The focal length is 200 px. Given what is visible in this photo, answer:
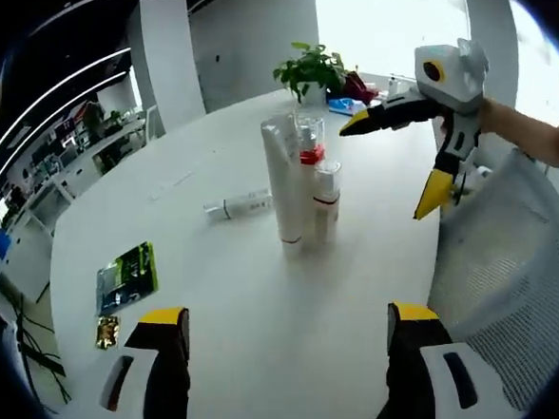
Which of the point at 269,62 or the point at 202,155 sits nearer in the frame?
the point at 202,155

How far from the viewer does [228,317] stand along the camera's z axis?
21.6 centimetres

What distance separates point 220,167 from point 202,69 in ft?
11.033

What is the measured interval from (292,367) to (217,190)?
0.361 metres

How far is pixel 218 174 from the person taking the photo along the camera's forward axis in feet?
1.557

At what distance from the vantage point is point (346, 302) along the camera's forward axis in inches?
8.41

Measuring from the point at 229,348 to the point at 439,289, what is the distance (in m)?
0.276

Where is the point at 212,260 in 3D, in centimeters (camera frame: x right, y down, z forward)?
(-10.1, 7.6, 28.5)

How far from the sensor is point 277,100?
108.8cm

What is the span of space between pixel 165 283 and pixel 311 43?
265.1 centimetres

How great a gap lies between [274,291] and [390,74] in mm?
2384

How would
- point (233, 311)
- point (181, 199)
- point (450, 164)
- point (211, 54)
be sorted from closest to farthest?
point (450, 164)
point (233, 311)
point (181, 199)
point (211, 54)

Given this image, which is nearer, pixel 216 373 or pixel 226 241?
pixel 216 373

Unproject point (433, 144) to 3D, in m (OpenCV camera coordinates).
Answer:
(0.524, -0.227, 0.515)

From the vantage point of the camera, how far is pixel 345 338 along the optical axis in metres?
0.180

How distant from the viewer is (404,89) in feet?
3.570

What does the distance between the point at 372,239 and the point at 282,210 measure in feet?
0.504

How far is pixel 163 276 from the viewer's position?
0.885 ft

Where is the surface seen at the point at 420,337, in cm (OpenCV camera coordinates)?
(6.0, 5.5, 5.7)

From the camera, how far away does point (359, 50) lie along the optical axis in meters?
1.580

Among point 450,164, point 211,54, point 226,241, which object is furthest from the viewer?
point 211,54

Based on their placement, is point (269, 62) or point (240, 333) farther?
point (269, 62)

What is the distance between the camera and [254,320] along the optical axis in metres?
0.212
